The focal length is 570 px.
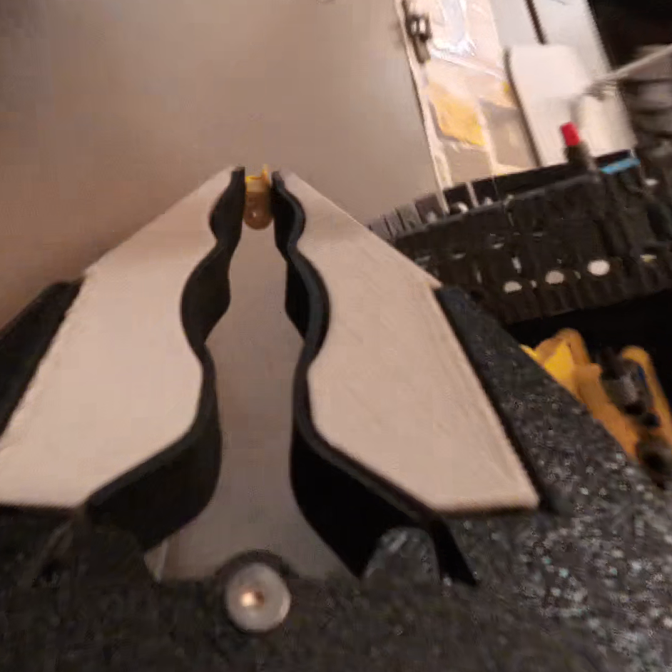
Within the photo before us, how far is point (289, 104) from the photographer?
8.36 inches

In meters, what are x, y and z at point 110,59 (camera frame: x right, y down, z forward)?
(-0.068, -0.083, 0.154)

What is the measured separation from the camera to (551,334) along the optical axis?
7.75 inches

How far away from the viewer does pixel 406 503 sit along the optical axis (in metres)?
0.071

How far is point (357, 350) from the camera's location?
8.6 centimetres

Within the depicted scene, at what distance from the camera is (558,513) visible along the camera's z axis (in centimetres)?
7.1

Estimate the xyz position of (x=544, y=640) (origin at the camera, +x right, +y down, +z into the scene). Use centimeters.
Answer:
(1.7, 2.5, 5.7)

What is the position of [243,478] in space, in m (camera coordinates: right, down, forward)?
(-0.029, 0.040, 0.178)

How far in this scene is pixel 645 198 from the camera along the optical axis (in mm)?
169

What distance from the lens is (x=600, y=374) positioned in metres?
0.180

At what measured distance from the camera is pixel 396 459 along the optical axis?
0.242 feet

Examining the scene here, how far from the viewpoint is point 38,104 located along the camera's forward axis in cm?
13.6
